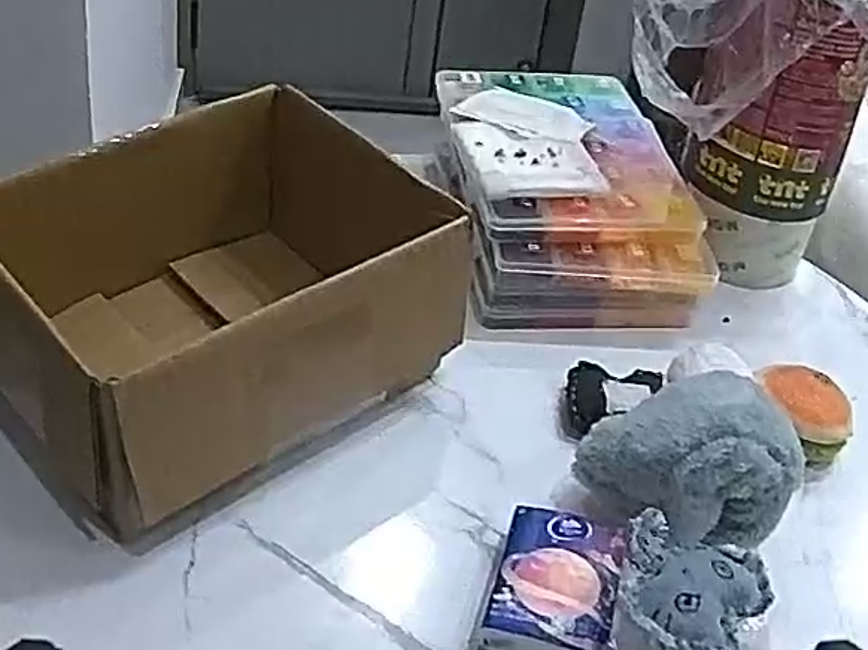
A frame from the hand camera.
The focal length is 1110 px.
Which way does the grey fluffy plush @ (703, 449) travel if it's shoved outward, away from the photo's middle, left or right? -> right
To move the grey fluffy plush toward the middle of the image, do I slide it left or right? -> left
